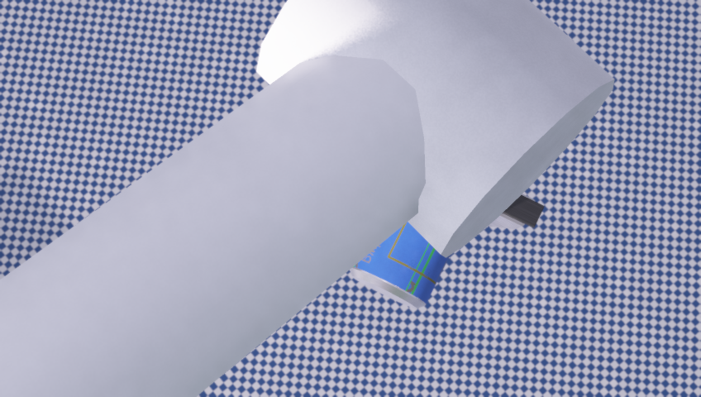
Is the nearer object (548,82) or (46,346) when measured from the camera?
(46,346)

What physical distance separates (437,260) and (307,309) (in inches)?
43.41

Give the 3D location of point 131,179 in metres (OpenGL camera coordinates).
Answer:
(-0.324, 0.028, -1.946)

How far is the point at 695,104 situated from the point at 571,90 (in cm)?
155.5

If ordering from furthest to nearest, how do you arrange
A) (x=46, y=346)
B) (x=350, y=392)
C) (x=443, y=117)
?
(x=350, y=392), (x=443, y=117), (x=46, y=346)

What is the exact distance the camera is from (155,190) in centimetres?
46.5

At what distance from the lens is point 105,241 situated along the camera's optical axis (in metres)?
0.451

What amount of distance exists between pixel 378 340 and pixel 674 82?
0.599 meters

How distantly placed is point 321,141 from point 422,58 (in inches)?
2.00

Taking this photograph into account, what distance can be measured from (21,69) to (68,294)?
63.92 inches

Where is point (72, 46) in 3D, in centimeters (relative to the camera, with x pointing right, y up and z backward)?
(-42.4, 23.1, -200.2)

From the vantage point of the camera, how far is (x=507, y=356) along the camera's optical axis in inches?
73.96

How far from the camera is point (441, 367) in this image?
1874 millimetres

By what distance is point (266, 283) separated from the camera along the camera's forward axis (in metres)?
0.463

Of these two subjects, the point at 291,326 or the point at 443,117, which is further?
the point at 291,326

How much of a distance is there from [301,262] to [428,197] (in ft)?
0.201

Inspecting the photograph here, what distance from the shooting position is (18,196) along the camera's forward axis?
193.9cm

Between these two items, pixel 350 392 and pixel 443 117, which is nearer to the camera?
pixel 443 117

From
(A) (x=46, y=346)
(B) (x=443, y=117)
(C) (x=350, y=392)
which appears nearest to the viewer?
(A) (x=46, y=346)

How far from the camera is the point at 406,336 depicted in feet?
6.188

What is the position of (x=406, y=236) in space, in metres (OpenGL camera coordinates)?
(0.034, -0.023, -0.798)

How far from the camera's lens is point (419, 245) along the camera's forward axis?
798 millimetres

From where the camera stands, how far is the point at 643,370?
187.4 cm
